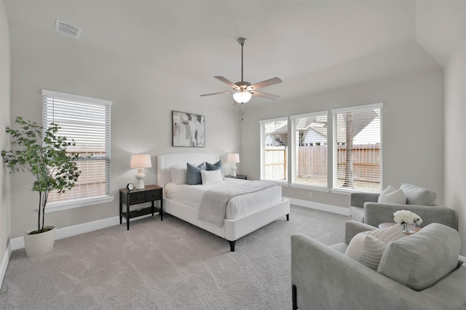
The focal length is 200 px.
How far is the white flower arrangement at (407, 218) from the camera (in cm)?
198.4
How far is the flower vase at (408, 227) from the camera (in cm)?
206.2
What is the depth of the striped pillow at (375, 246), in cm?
128.3
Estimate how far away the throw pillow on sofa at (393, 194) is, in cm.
274.4
